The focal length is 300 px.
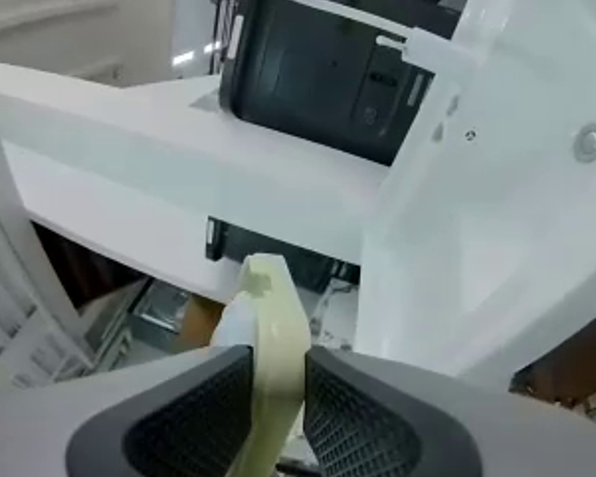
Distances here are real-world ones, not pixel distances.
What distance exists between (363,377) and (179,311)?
99.80 inches

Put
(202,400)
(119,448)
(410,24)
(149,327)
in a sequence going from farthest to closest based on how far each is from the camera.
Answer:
1. (149,327)
2. (410,24)
3. (202,400)
4. (119,448)

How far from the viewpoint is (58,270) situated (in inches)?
85.98

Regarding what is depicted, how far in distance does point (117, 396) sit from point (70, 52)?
605.4 centimetres

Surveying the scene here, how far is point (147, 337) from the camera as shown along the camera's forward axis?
7.995ft

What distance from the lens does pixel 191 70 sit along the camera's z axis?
5048 mm

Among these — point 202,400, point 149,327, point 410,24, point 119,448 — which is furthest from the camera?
point 149,327

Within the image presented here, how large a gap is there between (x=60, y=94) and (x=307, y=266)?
1146 mm

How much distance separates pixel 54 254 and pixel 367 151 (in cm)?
256.7

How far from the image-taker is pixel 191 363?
0.091 m

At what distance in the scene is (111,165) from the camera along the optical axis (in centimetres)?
81.2

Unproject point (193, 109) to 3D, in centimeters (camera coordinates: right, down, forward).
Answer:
(-32.9, -40.1, 84.8)

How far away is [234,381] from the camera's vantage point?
0.099m

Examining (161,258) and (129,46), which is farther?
(129,46)

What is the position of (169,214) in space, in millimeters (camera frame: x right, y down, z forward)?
(-812, -141, 1782)

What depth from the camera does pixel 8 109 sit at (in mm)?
779

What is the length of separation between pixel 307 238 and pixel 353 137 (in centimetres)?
35.8

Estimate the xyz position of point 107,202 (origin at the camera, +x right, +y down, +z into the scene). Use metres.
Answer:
(-1.241, -0.213, 1.731)

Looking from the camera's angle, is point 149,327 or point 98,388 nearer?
point 98,388

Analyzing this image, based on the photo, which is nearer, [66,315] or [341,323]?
[341,323]

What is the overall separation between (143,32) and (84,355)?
557.3 centimetres

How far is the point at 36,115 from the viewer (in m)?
0.763

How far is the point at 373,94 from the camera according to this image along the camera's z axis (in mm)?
807
